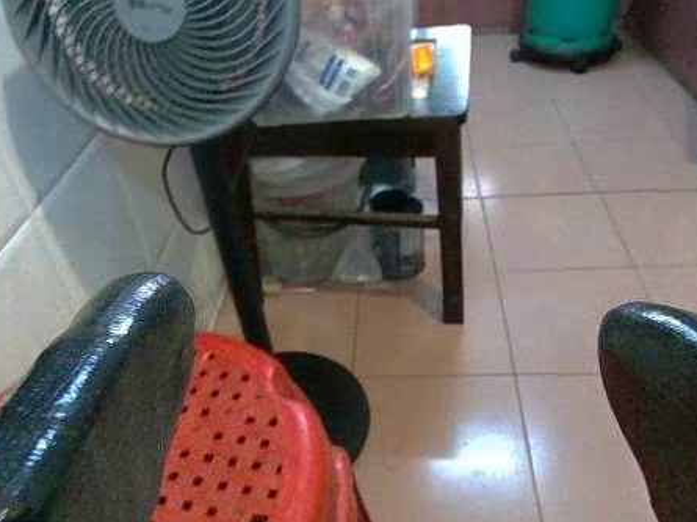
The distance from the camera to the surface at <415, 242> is 47 in.
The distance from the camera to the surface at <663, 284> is 46 in.
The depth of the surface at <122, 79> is 23 in.
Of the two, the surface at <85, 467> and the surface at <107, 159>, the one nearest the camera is the surface at <85, 467>.
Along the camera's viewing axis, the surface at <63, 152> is 28 in out.
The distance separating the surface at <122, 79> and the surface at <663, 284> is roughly 39 in.
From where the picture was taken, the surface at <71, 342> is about 3 in away.
